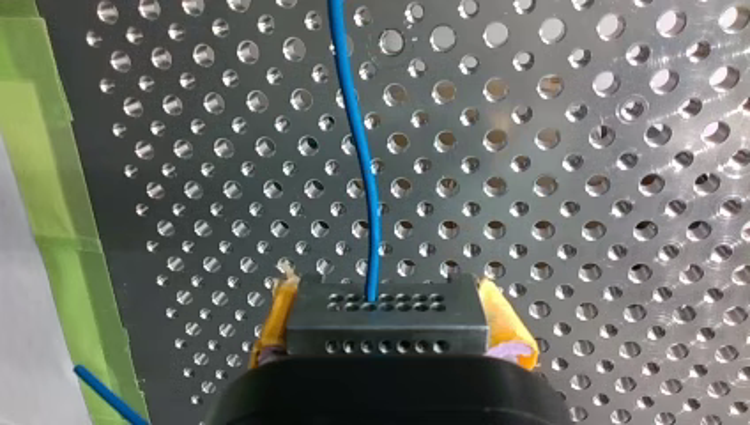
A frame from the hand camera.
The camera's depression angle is 64°.
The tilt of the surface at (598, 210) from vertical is 90°.
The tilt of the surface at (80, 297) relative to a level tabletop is 1°.
